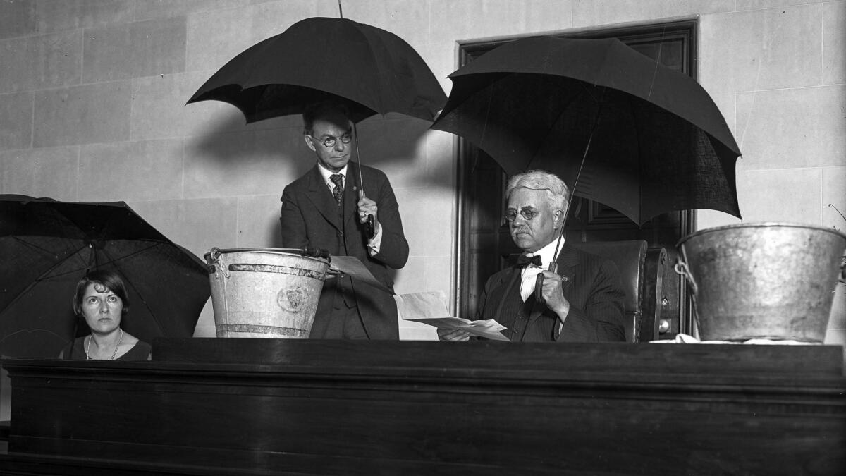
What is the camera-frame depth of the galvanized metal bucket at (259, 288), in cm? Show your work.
Edges: (205, 263), (329, 263)
Real size parallel to the image plane ≈ 32.1 cm
Size in pixels = 329 − 205 = 124 px
Focal length ≈ 1010 px
Distance = focal length × real size / size in pixels = 1010 × 32.1 / 124 = 261.5 cm
